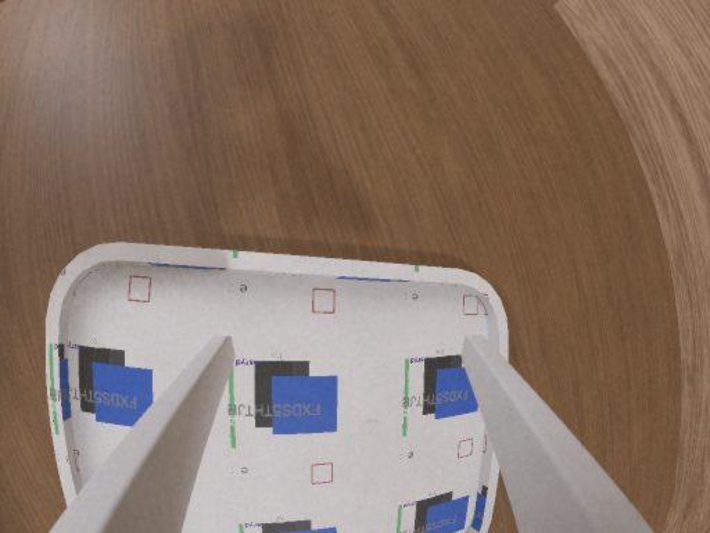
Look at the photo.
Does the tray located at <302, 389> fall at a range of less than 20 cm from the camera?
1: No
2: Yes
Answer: 2: Yes
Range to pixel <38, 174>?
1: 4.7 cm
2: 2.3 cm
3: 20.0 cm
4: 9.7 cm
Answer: 4: 9.7 cm
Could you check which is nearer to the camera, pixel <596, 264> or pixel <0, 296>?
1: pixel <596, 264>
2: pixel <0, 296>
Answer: 2: pixel <0, 296>
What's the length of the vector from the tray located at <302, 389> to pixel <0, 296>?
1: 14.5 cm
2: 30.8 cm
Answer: 1: 14.5 cm
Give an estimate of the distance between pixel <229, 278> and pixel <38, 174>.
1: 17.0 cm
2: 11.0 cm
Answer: 2: 11.0 cm
